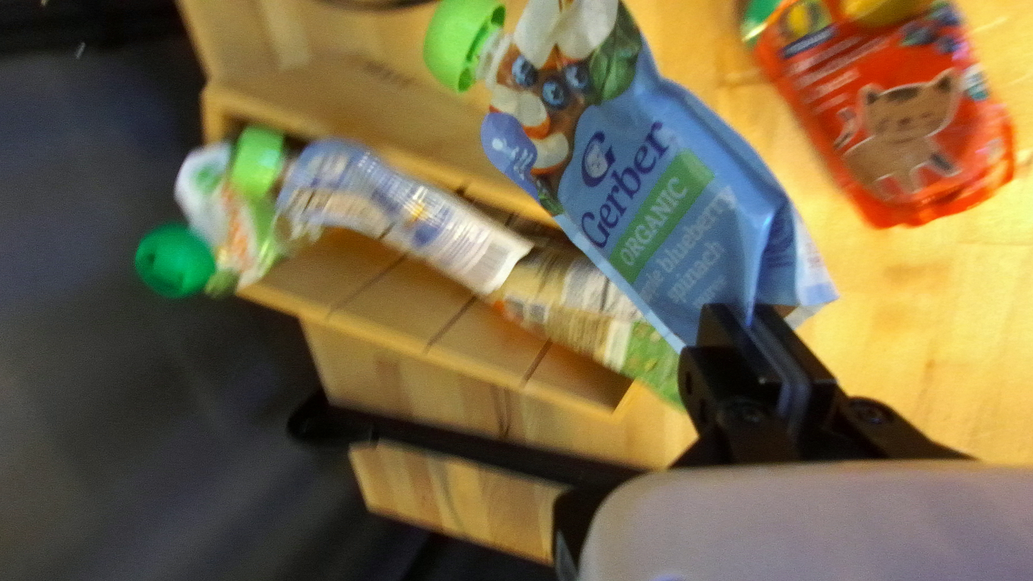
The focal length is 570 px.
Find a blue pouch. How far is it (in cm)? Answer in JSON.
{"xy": [657, 205], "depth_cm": 15.5}
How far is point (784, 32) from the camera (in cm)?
25.1
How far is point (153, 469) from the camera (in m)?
0.556
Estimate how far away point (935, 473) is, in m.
0.080
